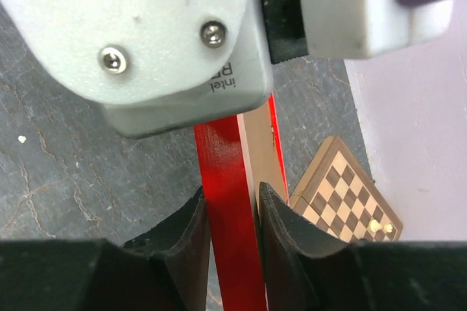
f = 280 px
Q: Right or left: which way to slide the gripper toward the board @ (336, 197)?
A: I'd say right.
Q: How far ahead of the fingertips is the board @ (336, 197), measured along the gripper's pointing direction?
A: About 0.175 meters.
